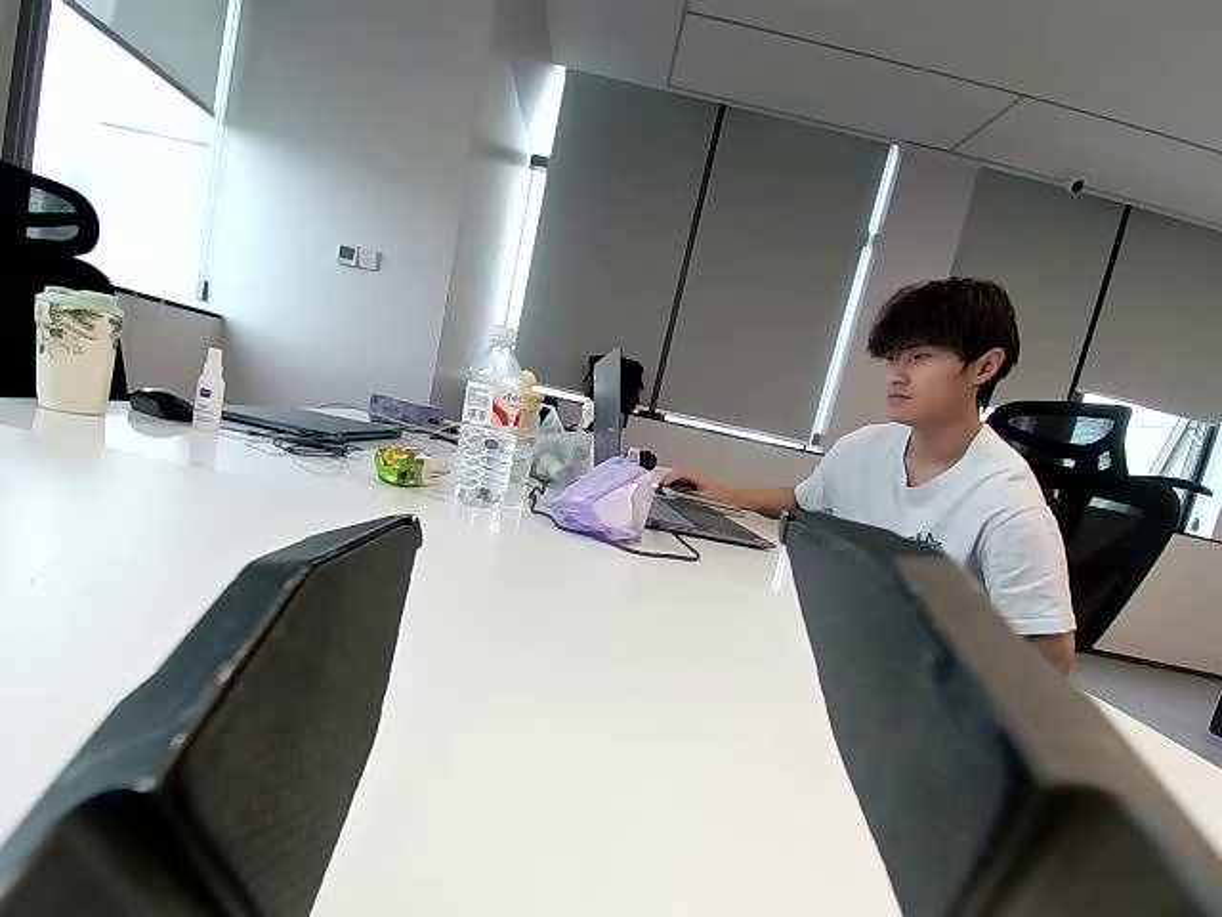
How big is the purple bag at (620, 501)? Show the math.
Actual span: about 9.7 cm
Edge pixels: (572, 486), (649, 510)
Span in the image = sqrt((649 - 572)^2 + (510 - 486)^2) = 81 px
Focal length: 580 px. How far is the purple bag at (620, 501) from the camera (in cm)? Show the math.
Depth = focal length * actual span / span in the image = 580 * 9.7 / 81 = 69.5 cm
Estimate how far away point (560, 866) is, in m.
0.175
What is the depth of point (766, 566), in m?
0.718
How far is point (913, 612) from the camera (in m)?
0.065
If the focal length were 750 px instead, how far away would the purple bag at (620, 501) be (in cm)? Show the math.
Depth = focal length * actual span / span in the image = 750 * 9.7 / 81 = 89.8 cm
